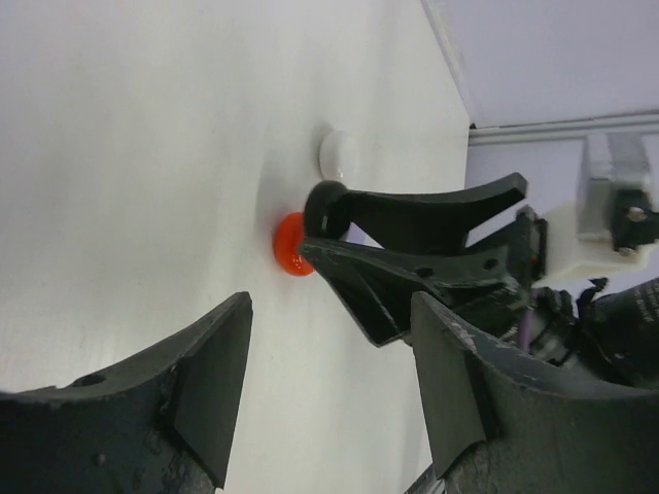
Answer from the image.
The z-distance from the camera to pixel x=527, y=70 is 69 centimeters.
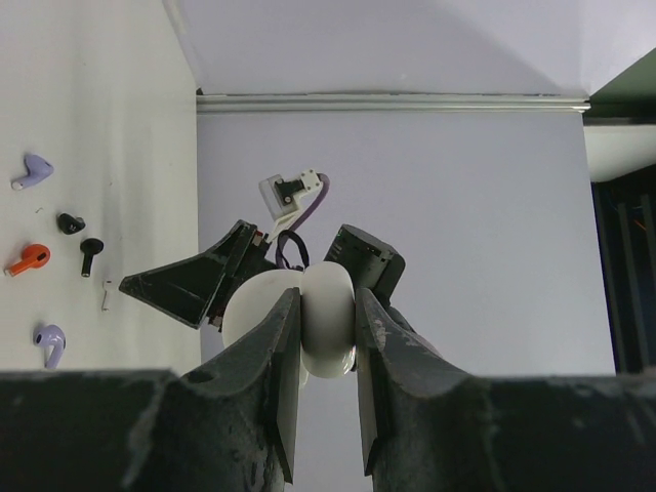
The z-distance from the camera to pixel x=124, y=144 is 43 centimeters.
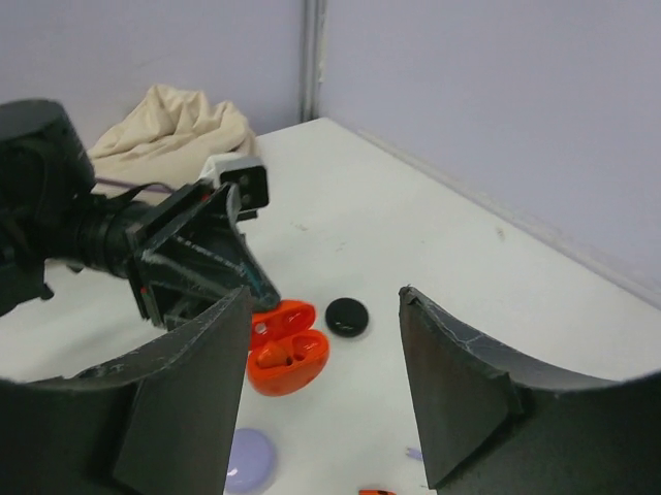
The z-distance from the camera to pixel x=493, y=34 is 53 centimeters.
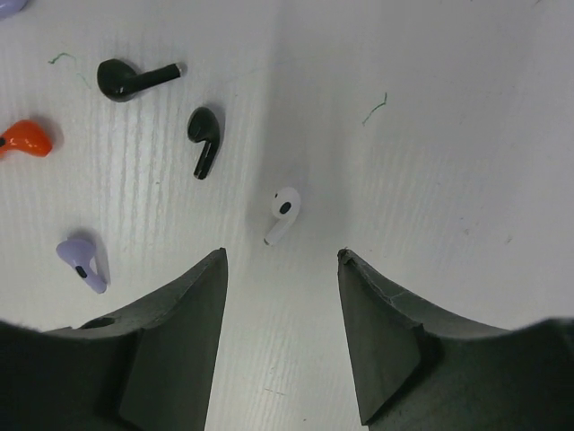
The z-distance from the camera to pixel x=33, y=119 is 15 centimeters.
